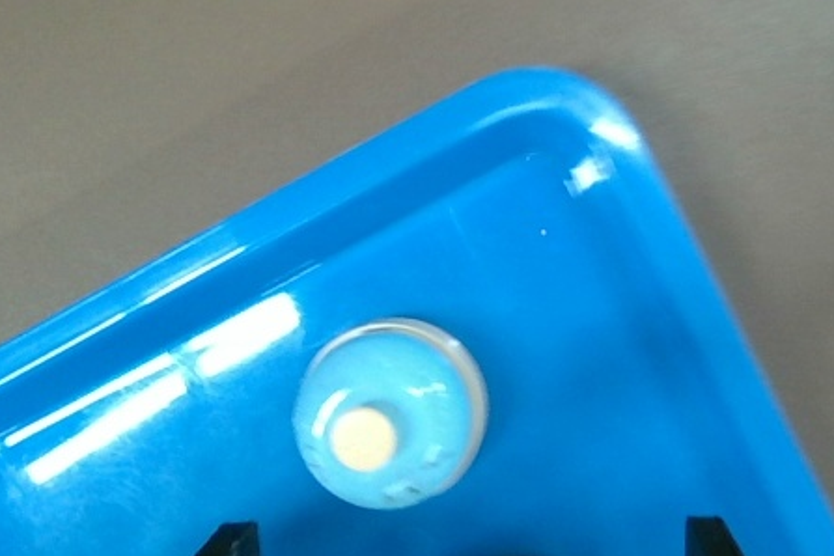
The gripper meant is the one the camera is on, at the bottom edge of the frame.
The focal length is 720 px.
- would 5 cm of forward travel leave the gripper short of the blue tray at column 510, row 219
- yes
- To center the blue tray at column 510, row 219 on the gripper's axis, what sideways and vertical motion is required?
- right: 0.8 cm, then up: 6.7 cm
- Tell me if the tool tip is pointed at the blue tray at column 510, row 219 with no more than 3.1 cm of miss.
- no
